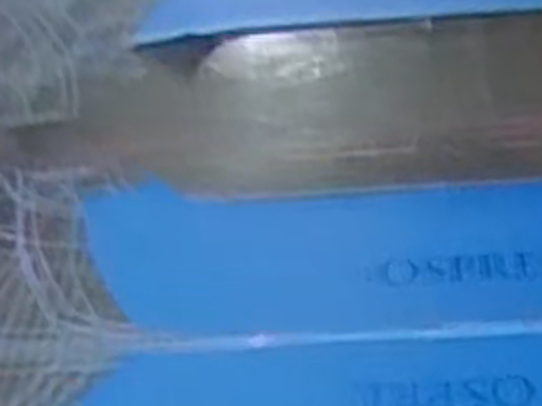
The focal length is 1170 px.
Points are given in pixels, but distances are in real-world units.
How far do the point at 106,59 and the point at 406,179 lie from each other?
26.7 cm

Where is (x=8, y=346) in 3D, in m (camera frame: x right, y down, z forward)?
(-0.161, 0.088, 0.731)

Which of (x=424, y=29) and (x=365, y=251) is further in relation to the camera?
(x=424, y=29)

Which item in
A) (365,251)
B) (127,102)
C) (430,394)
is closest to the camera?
(430,394)

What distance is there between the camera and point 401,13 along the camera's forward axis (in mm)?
949

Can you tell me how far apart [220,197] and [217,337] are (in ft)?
0.40

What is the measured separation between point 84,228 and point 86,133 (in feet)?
0.31

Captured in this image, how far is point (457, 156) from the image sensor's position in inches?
32.52

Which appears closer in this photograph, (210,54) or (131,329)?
(131,329)

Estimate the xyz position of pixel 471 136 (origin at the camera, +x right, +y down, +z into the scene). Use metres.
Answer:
(0.143, -0.047, 0.828)

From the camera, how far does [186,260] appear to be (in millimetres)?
757

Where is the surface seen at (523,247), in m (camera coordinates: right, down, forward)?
(0.160, 0.028, 0.735)

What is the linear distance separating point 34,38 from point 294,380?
1.355 feet

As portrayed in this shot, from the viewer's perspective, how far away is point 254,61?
0.91 m

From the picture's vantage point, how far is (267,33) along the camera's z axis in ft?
3.06

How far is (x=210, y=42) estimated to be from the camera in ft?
3.04

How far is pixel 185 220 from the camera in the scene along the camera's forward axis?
788 mm

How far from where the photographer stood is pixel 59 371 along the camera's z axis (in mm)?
711

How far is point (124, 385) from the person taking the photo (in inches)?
27.75

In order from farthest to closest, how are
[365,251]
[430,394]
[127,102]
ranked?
[127,102], [365,251], [430,394]

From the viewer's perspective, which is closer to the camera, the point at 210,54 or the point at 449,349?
the point at 449,349

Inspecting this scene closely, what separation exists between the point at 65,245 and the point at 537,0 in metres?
0.43

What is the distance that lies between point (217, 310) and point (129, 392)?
0.07m
